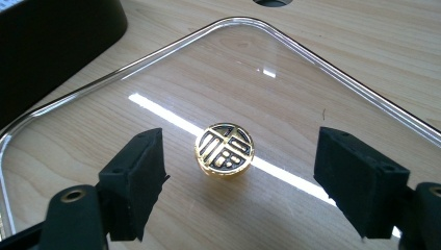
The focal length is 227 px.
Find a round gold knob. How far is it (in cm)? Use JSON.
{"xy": [225, 148], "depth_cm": 12.4}
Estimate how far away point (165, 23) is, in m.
0.241
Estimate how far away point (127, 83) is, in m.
0.193
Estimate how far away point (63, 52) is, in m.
0.185
